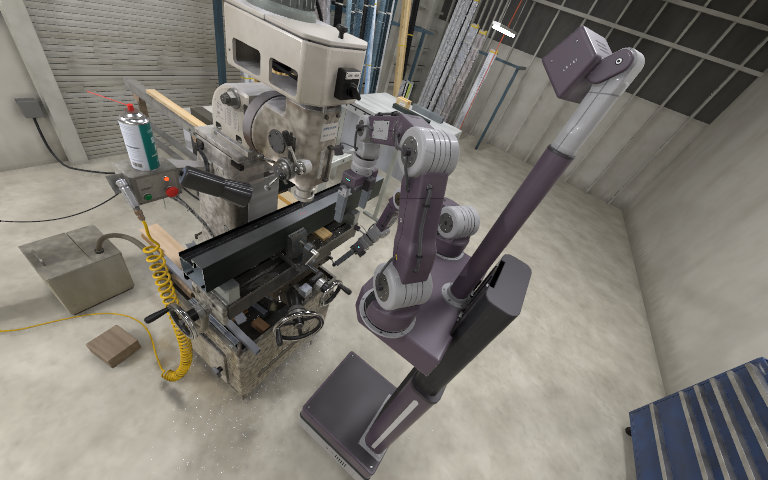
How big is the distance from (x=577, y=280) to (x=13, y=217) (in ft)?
16.360

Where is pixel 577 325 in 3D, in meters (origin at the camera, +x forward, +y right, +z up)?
(2.731, 1.862, -0.823)

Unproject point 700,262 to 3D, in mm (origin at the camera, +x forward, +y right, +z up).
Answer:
(2949, 3289, -234)

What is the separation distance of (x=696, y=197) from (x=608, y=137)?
2120mm

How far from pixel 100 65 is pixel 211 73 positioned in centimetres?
88.8

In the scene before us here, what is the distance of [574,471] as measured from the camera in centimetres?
173.1

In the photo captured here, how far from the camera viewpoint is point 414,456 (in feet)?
5.082

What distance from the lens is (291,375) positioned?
167.2 cm

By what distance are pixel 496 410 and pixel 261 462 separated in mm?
1427

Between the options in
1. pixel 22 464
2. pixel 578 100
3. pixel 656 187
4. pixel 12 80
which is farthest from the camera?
pixel 656 187

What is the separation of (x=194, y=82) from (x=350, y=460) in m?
3.465

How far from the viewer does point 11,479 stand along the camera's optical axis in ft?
3.629

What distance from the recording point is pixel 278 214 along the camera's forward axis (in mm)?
1073

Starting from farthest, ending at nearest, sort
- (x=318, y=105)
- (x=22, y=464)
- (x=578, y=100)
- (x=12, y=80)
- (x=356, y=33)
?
1. (x=356, y=33)
2. (x=12, y=80)
3. (x=22, y=464)
4. (x=318, y=105)
5. (x=578, y=100)

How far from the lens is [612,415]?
210.1 cm

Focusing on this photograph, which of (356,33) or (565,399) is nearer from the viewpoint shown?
(565,399)

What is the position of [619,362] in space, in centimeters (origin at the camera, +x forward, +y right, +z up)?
(252.6, 209.6, -109.0)

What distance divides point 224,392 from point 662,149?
281.05 inches

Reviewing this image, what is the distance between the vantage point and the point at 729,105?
4361 millimetres

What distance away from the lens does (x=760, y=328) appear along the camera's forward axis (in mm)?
2049

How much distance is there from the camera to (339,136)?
306.3 centimetres

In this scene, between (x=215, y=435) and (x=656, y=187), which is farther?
(x=656, y=187)

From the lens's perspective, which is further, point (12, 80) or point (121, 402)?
point (12, 80)
